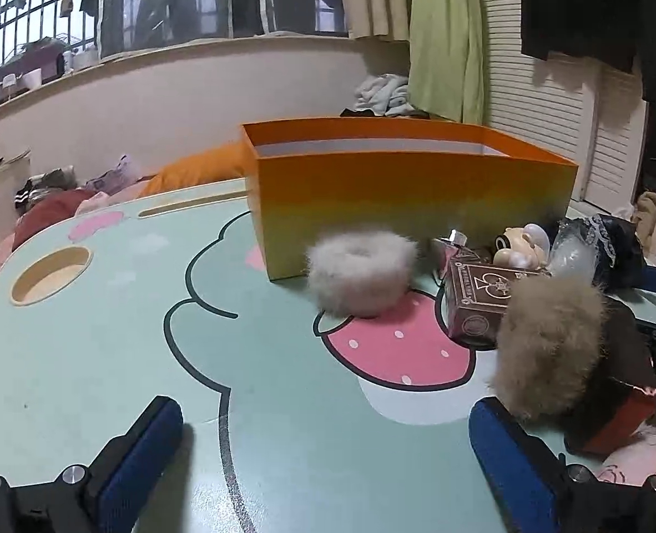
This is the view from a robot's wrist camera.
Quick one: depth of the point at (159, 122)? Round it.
124cm
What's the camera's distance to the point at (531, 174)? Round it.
20cm
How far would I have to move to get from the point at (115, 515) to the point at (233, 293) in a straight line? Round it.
13cm
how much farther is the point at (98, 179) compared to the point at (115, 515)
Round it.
111cm
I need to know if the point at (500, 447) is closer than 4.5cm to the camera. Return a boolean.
false
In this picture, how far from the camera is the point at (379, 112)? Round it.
143cm
